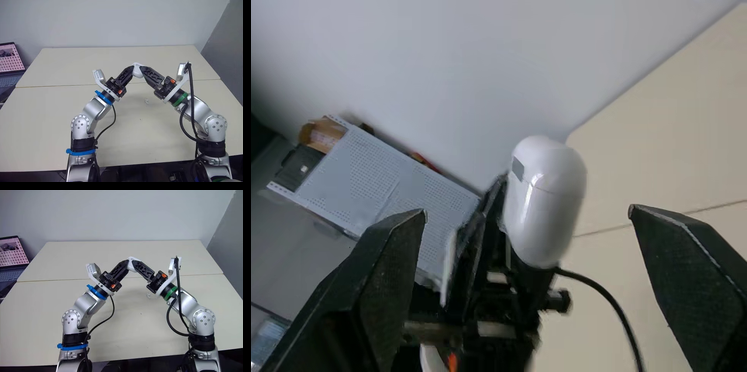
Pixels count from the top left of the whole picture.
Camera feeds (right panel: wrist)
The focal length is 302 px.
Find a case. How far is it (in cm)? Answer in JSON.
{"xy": [544, 196], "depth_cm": 9.6}
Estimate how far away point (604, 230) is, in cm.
46.5
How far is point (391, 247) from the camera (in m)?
0.074
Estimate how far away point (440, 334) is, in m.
0.146
